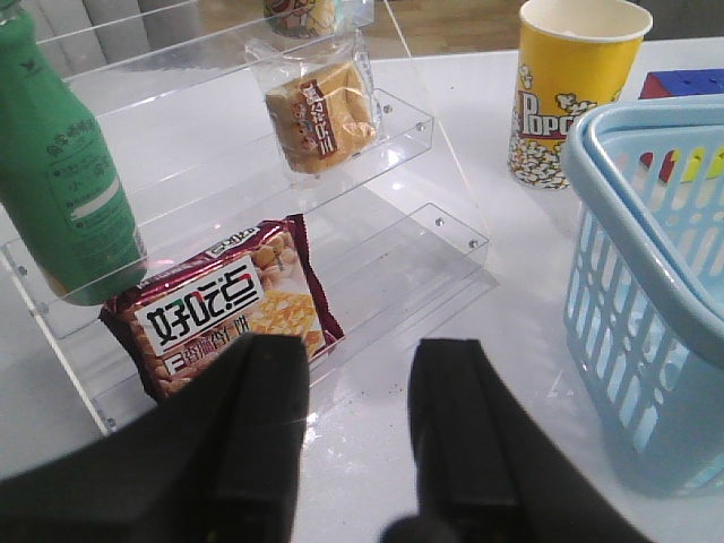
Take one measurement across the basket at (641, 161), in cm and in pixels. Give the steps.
Physical span ≈ 26.2 cm
Edge pixels: (643, 101), (643, 488)
Span in pixels = 488 - 101 = 387 px
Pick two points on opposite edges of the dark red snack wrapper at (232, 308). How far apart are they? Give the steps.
Physical span ≈ 14.0 cm
Edge pixels: (123, 347), (318, 279)
Span in pixels = √((318 - 123)² + (347 - 279)²) = 207 px
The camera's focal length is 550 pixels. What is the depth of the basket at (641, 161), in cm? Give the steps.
Distance = focal length · physical span / span in pixels = 550 · 26.2 / 387 = 37.2 cm
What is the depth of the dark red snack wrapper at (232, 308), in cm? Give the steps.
Distance = focal length · physical span / span in pixels = 550 · 14.0 / 207 = 37.2 cm
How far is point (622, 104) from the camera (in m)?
0.381
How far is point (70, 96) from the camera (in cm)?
31.1
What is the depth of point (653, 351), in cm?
32.6
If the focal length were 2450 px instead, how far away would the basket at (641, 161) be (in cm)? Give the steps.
Distance = focal length · physical span / span in pixels = 2450 · 26.2 / 387 = 165.9 cm
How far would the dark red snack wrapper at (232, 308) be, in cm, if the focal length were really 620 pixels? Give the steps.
Distance = focal length · physical span / span in pixels = 620 · 14.0 / 207 = 41.9 cm
